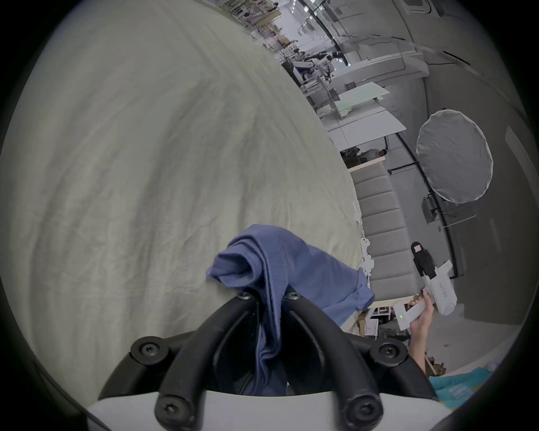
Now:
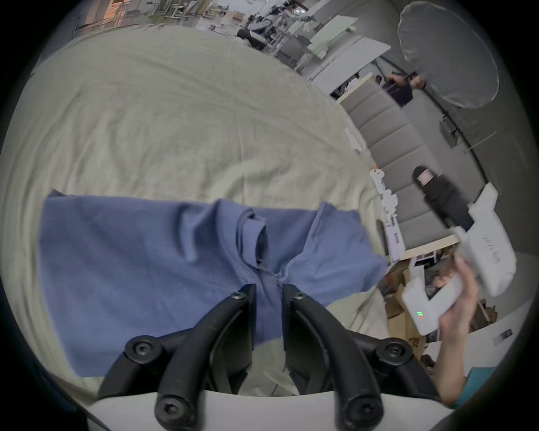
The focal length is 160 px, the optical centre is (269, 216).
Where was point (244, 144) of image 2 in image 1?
[327, 224]
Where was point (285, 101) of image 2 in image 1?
[333, 182]
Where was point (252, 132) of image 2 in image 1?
[328, 215]
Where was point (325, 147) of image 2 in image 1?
[345, 222]
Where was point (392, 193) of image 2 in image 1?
[372, 258]
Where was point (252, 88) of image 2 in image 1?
[323, 169]
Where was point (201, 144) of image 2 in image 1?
[318, 223]
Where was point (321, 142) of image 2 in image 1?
[344, 218]
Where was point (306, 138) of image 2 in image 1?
[340, 217]
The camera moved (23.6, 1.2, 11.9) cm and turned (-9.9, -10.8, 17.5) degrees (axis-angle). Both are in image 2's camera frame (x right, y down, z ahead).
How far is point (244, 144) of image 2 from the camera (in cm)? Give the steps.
Match in image 1: (327, 224)
Lens distortion: too large to triangulate
Depth by eye ≈ 21.9 cm
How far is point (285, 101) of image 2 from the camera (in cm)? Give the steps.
Match in image 1: (333, 182)
Lens distortion: too large to triangulate
Depth by eye ≈ 37.4 cm
